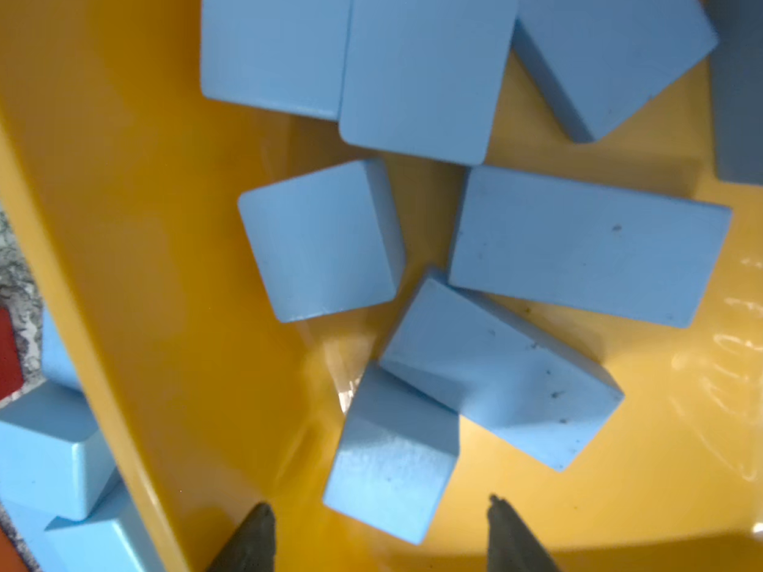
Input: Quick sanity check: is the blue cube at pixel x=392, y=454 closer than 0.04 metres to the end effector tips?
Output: yes
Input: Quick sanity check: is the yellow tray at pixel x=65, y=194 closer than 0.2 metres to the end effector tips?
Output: yes
